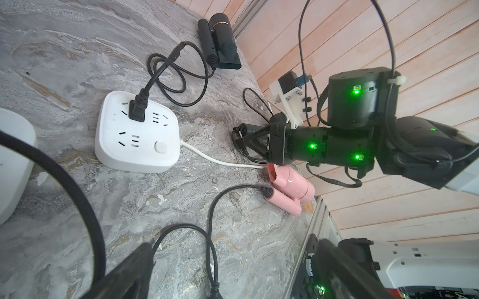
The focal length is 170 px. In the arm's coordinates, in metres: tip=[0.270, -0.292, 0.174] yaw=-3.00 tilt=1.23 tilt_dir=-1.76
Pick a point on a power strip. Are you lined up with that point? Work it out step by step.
Power strip: at (137, 146)
Spot straight below the gripper: (141, 265)
Gap right in the picture ≈ -0.052 m
Gap up in the picture ≈ 0.112 m
Picture right, in the arm's axes = (cos(yaw), sin(yaw)) = (cos(-3.00), sin(-3.00)) = (-0.990, -0.141)
Picture up, in the arm's axes = (-sin(yaw), cos(yaw)) = (0.141, -0.990)
Move = gap right * picture right + gap up * picture up = -0.052 * (-0.990, -0.141) + 0.112 * (0.141, -0.990) = (0.067, -0.104) m
New position = tip + move = (0.270, -0.292) + (0.067, -0.104) = (0.337, -0.396) m
Distance to move = sqrt(0.067^2 + (-0.104)^2) = 0.124 m
Lined up (within 0.02 m)? 0.124 >= 0.02, so no
